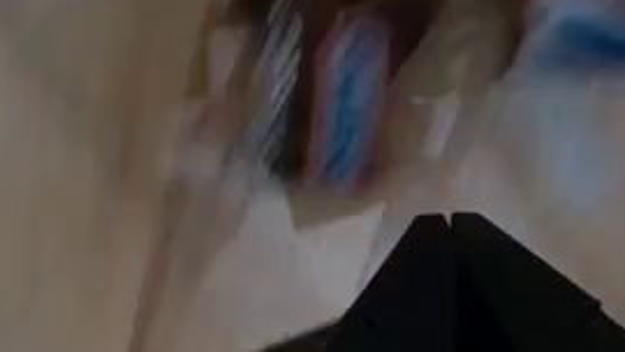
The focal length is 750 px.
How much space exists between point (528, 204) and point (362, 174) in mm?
39

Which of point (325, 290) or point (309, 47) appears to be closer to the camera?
point (309, 47)

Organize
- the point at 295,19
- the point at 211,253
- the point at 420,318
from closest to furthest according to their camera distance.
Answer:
the point at 420,318, the point at 295,19, the point at 211,253

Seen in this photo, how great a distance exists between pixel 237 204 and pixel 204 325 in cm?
3.2

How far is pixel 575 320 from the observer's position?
0.235ft

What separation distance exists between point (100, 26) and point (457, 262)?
0.324 feet

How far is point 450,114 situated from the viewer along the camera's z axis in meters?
0.162

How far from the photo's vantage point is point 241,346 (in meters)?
0.184

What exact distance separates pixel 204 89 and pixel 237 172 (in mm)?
20

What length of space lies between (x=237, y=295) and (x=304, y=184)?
0.032 metres

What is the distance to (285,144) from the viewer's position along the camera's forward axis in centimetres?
16.4

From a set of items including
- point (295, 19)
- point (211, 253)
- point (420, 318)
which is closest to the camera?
point (420, 318)

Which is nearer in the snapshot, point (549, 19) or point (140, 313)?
point (549, 19)

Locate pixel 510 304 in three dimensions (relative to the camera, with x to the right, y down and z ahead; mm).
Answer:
(20, 13, 76)

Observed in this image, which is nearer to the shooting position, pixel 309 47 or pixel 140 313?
pixel 309 47

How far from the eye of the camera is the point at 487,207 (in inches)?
6.71

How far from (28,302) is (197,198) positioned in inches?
1.85

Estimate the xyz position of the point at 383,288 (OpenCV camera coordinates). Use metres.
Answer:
(0.008, 0.012, 0.081)

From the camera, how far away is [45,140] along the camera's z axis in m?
0.164

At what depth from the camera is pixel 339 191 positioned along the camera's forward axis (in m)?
0.168

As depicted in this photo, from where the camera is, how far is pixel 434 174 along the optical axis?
0.167 meters

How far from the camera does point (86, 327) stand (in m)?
0.181

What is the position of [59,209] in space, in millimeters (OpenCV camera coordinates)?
(-55, 7, 170)
